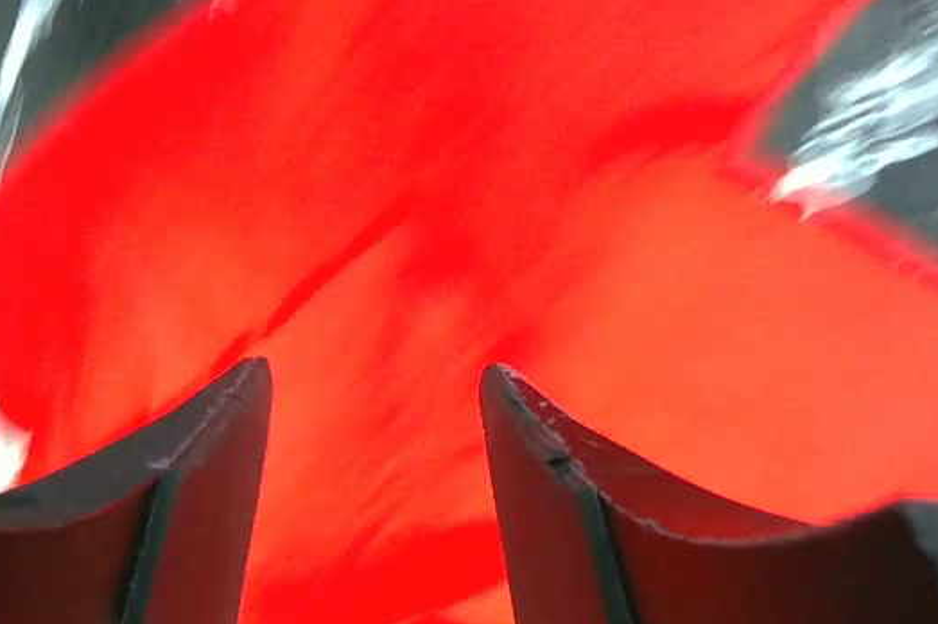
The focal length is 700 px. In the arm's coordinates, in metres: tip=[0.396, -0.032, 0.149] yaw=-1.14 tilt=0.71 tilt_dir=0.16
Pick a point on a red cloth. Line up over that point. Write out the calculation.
Red cloth: at (440, 158)
Going straight down, the gripper lands at: (298, 271)
Error right in the image ≈ 0.060 m
Error up in the image ≈ 0.047 m
Image right, in the arm's axes = (cos(yaw), sin(yaw)) = (cos(-1.14), sin(-1.14)) = (0.418, -0.909)
Image up, in the arm's axes = (-sin(yaw), cos(yaw)) = (0.909, 0.418)
Move = error right · image right + error up · image up = 0.060 · (0.418, -0.909) + 0.047 · (0.909, 0.418) = (0.068, -0.035) m
New position = tip + move = (0.396, -0.032) + (0.068, -0.035) = (0.464, -0.067) m
Length of the move = √(0.068² + (-0.035)²) = 0.076 m
Lined up already (within 0.02 m)? 0.076 ≥ 0.02, so no
